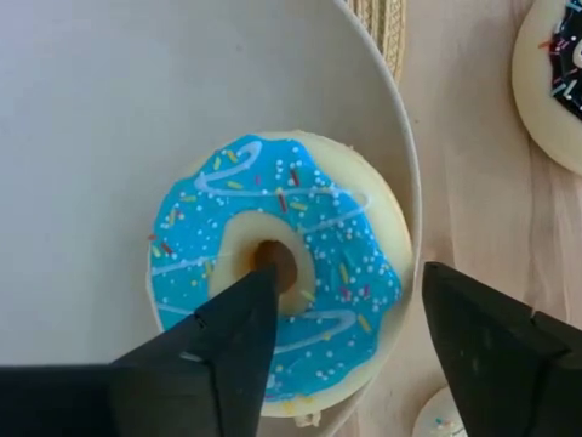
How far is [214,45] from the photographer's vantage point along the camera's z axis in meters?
0.145

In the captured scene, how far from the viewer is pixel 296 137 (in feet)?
0.343

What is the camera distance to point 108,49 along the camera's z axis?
0.479ft

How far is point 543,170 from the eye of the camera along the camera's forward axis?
0.491 ft

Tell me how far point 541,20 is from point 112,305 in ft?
0.602

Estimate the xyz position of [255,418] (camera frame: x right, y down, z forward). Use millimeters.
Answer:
(-7, 41, 82)

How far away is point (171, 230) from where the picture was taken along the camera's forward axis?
11.1 centimetres

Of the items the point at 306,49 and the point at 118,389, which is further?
the point at 306,49

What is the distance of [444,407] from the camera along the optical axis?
13.9cm

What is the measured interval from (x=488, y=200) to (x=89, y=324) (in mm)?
159

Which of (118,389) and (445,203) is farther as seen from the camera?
(445,203)

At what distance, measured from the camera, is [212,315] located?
0.074 meters

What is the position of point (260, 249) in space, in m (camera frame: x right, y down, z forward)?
(-0.008, 0.009, 0.110)

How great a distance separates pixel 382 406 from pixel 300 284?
8.5 centimetres

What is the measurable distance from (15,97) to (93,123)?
28 millimetres

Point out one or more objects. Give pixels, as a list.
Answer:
- blue-sprinkled donut [281,273]
- small cream mini donut [451,418]

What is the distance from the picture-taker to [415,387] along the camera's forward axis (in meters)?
0.153

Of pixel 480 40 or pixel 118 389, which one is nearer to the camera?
pixel 118 389
